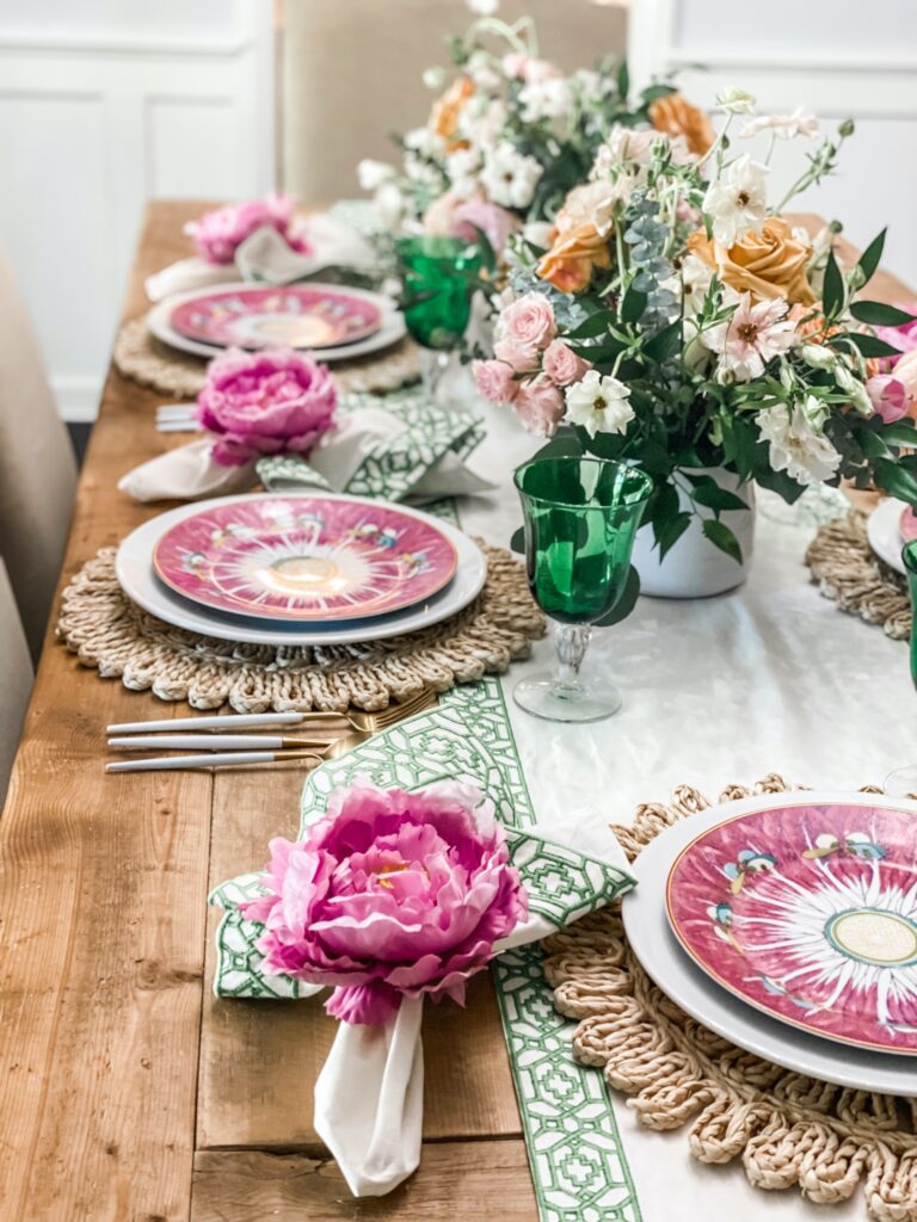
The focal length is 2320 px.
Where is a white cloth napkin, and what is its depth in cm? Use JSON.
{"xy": [397, 1053], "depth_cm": 127.4}
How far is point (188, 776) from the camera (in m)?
1.56
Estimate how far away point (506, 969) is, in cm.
137.5
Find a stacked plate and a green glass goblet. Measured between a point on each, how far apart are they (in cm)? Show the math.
Stacked plate: pixel (300, 571), depth ≈ 180.6 cm
Green glass goblet: pixel (576, 569), depth ≈ 157.7 cm
Gap in the image plane ≈ 20.4 cm
Depth gap = 180.6 - 157.7 = 22.9 cm
Total distance = √(gap in the image plane² + depth gap²) = √(20.4² + 22.9²) = 30.7 cm
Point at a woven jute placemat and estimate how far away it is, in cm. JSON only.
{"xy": [289, 665], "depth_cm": 168.4}
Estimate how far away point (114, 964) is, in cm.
137.2
